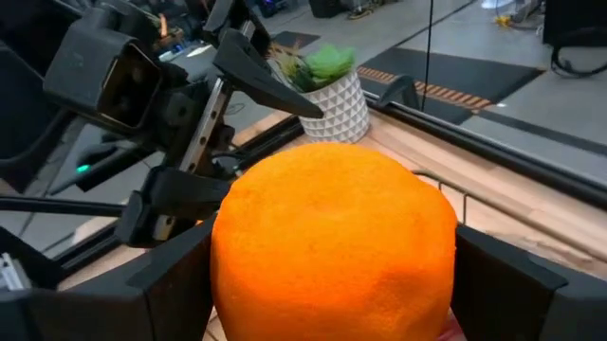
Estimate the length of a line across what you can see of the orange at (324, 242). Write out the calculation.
Actual span ≈ 6.4 cm
Edge pixels: (211, 242), (454, 242)
Span in pixels = 454 − 211 = 243 px
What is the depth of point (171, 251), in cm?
7.4
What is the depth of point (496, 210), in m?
0.366
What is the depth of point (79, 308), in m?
0.043
